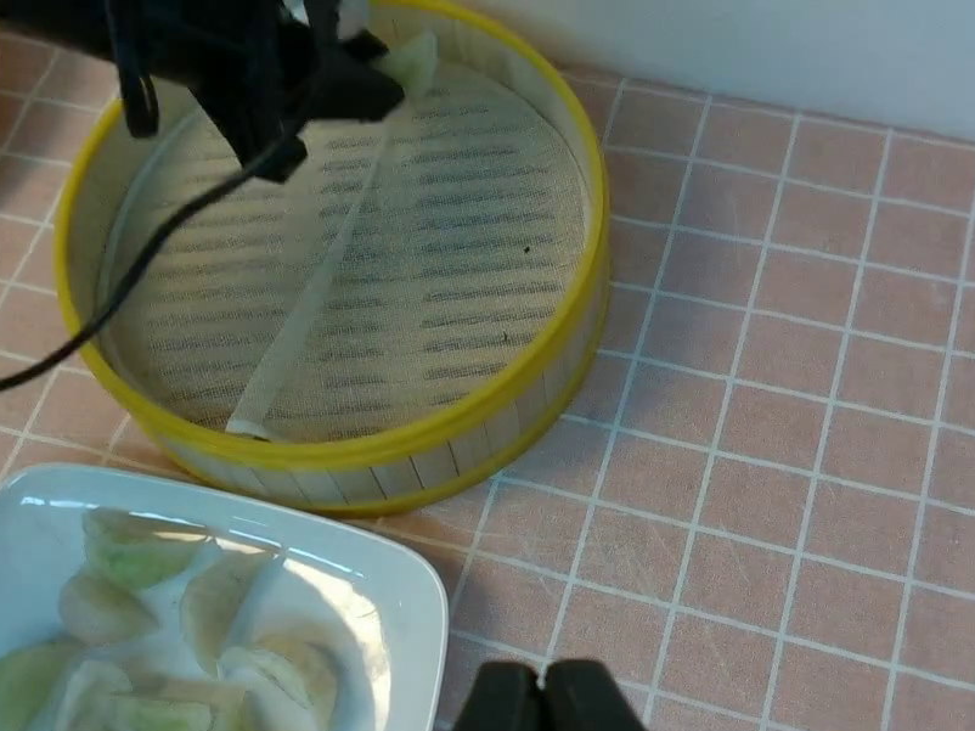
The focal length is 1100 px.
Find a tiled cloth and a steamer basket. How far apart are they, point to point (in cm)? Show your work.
Tiled cloth: at (875, 515), depth: about 51.2 cm
Steamer basket: at (438, 369), depth: about 52.4 cm
Offset in the image plane: about 21.5 cm
Depth offset = 52.4 - 51.2 = 1.2 cm
Total distance = sqrt(offset in the image plane^2 + depth offset^2) = sqrt(21.5^2 + 1.2^2) = 21.5 cm
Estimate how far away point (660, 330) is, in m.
0.562
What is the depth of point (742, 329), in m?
0.559
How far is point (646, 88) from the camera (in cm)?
62.3
